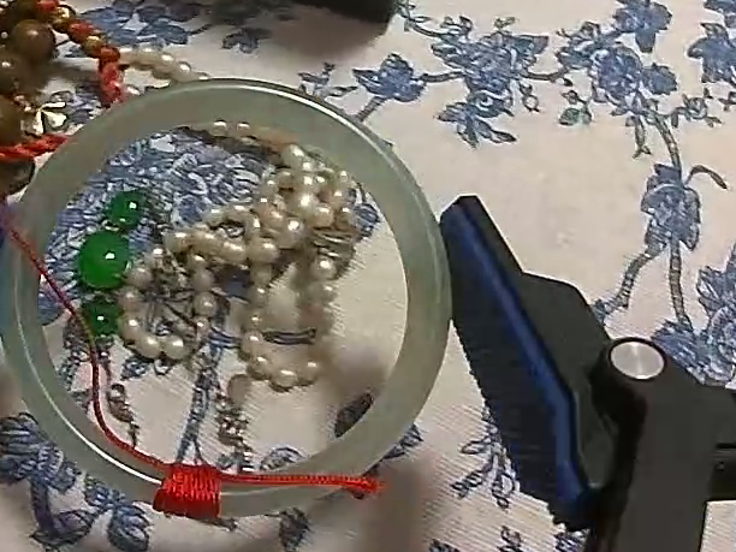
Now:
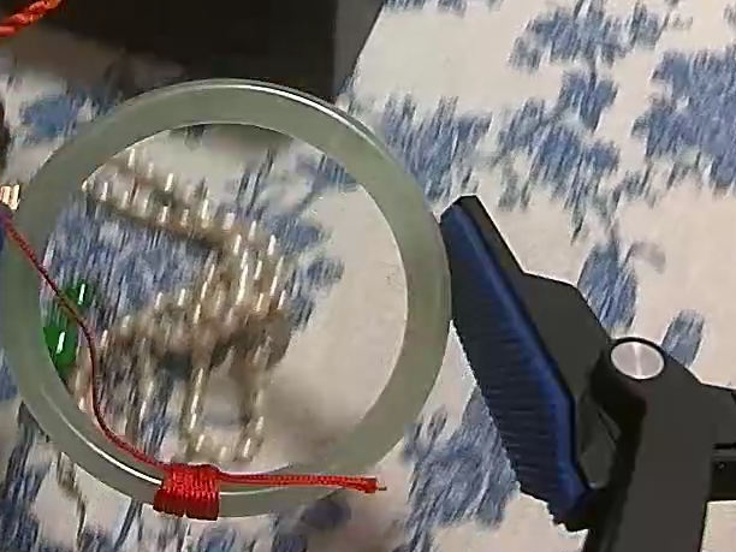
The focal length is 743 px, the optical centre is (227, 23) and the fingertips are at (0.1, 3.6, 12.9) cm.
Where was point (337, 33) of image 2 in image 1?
out of view
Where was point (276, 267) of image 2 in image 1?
[339, 178]
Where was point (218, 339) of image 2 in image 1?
[279, 251]
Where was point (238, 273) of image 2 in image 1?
[299, 184]
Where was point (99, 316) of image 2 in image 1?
[150, 231]
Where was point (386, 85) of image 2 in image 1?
[441, 5]
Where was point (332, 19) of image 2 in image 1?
out of view
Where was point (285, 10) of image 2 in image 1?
out of view
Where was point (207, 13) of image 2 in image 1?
out of view
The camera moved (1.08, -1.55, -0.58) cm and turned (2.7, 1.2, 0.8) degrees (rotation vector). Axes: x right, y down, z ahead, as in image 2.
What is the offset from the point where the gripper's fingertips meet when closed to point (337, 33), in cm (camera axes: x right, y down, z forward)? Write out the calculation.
Same point in image 1: out of view, so can't triangulate
Depth by eye ≈ 19.4 cm
Right of the camera = (x - centre x) · depth / focal length = (337 - 227) · 19.4 / 743 = 2.9 cm
Down from the camera = (y - centre y) · depth / focal length = (33 - 23) · 19.4 / 743 = 0.3 cm
Offset = (right, down, depth) - fingertips = (2.9, 0.3, 19.4) - (0.1, 3.6, 12.9) = (2.8, -3.3, 6.5) cm
Would the fingertips close on that exact spot? no
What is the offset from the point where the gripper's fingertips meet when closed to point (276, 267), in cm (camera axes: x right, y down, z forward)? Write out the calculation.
Same point in image 1: (339, 178)
Lens distortion: too large to triangulate
Depth by eye ≈ 16.9 cm
Right of the camera ≈ 1.2 cm
Down from the camera ≈ 5.8 cm
Offset = (right, down, depth) - fingertips = (1.2, 5.8, 16.9) - (0.1, 3.6, 12.9) = (1.1, 2.2, 4.0) cm
Would the fingertips close on that exact spot? no
